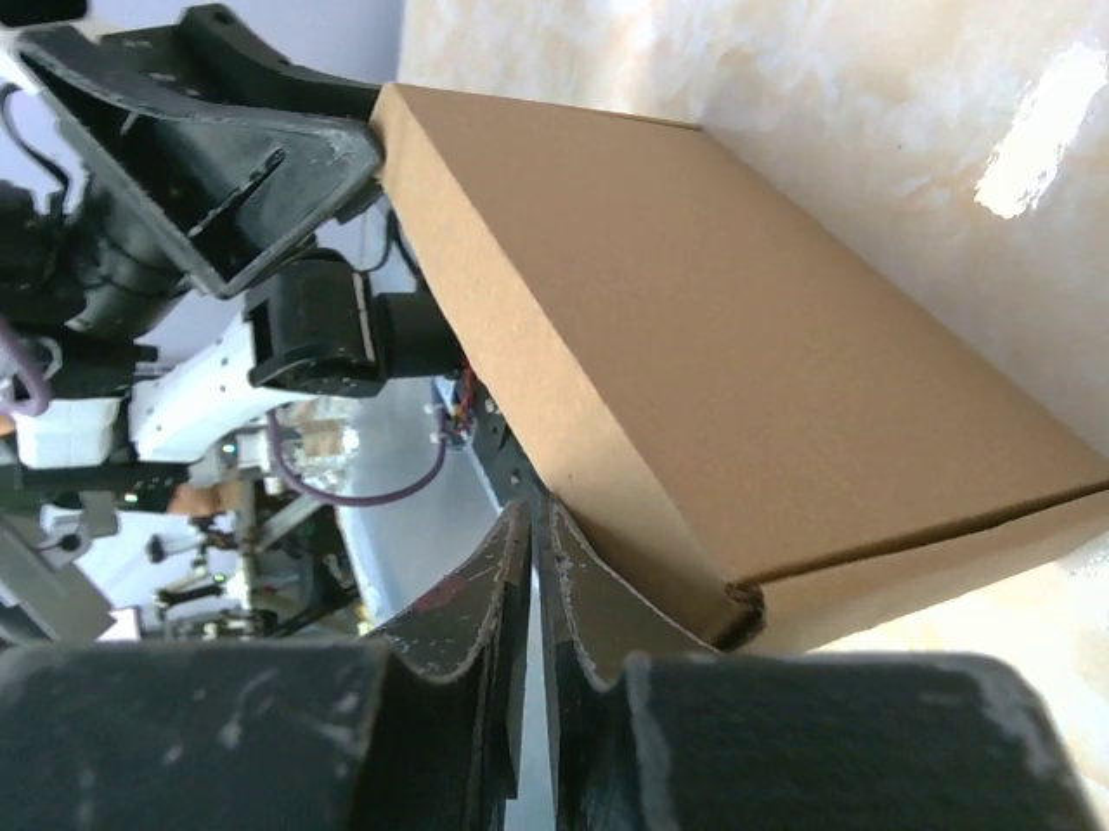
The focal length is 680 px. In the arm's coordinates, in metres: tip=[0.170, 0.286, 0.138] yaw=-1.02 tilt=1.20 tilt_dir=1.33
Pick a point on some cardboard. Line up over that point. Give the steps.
Cardboard: at (775, 445)
Going straight down, the gripper lands at: (905, 459)
Error right in the image: about 0.034 m (measured in the arm's xy plane; from this camera angle, the point appears left of the landing spot)
Error up in the image: about 0.018 m
Image right, in the arm's axes = (cos(yaw), sin(yaw)) = (cos(-1.02), sin(-1.02)) = (0.523, -0.852)
Image up, in the arm's axes = (-sin(yaw), cos(yaw)) = (0.852, 0.523)
Move = error right * image right + error up * image up = 0.034 * (0.523, -0.852) + 0.018 * (0.852, 0.523) = (0.033, -0.020) m
New position = tip + move = (0.170, 0.286) + (0.033, -0.020) = (0.203, 0.266) m
Distance to move = sqrt(0.033^2 + (-0.020)^2) = 0.039 m
Lined up to begin with (within 0.02 m)? 0.039 >= 0.02, so no
